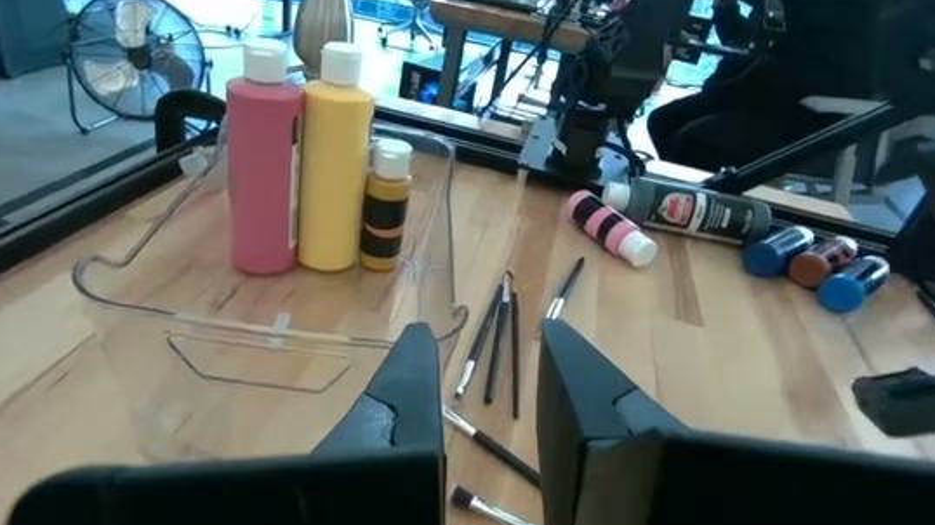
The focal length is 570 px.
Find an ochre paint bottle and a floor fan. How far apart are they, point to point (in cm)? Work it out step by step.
Ochre paint bottle: at (391, 153), depth: about 40.7 cm
Floor fan: at (136, 59), depth: about 261.8 cm
Offset in the image plane: about 156.4 cm
Depth offset = 261.8 - 40.7 = 221.1 cm
Distance = sqrt(offset in the image plane^2 + depth offset^2) = sqrt(156.4^2 + 221.1^2) = 270.8 cm
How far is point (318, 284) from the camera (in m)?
0.428
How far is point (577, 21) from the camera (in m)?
1.727
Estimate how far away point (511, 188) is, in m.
0.635
